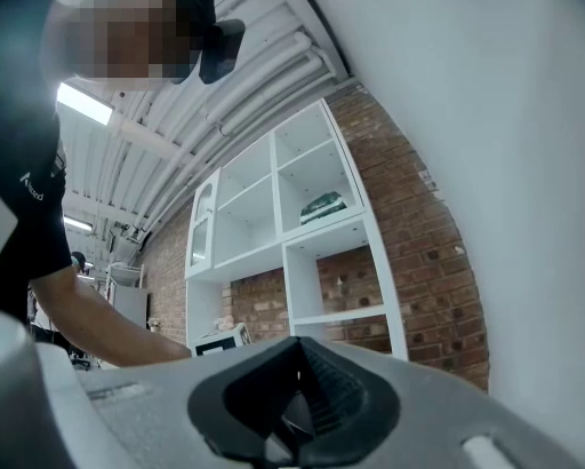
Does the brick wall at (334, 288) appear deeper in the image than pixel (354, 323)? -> yep
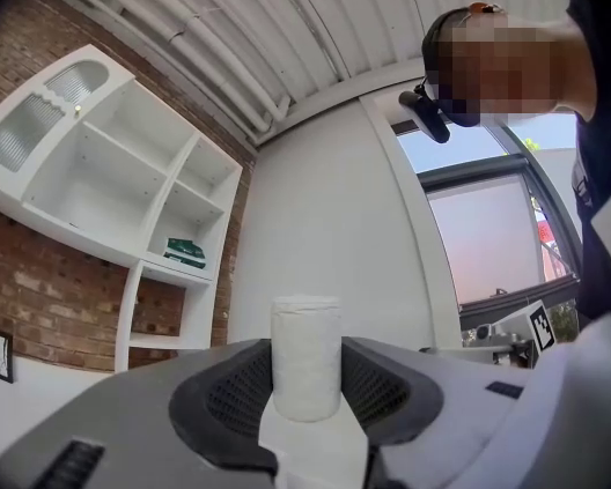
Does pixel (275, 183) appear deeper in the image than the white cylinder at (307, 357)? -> yep
